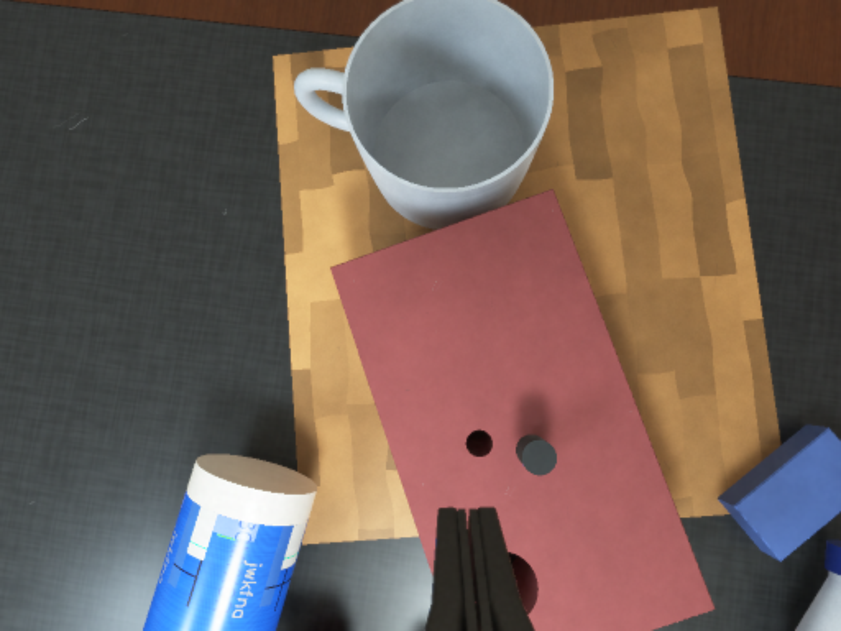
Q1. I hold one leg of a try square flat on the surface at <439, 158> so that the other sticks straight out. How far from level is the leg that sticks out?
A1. ~90 deg

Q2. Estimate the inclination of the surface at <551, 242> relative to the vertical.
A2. ~90 deg

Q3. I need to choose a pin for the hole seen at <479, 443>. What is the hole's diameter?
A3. ~0.5 inches

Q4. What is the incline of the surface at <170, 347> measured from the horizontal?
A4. ~0 deg

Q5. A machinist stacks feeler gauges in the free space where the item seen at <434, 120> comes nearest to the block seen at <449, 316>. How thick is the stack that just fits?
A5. ~0.4 inches

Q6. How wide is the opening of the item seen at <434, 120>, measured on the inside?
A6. ~3.6 inches

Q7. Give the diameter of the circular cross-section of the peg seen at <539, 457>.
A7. ~0.5 inches

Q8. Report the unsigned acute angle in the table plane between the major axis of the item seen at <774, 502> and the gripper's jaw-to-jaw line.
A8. ~38 deg

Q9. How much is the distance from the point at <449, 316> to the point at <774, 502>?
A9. ~7.6 inches

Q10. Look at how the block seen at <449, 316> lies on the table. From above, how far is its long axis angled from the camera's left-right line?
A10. ~71 deg

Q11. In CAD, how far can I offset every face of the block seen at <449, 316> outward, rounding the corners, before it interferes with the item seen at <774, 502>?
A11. ~1.6 inches

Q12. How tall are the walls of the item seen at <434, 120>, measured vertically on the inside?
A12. ~3.0 inches

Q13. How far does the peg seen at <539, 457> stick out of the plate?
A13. ~0.9 inches

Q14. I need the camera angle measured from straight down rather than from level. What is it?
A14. ~7 deg

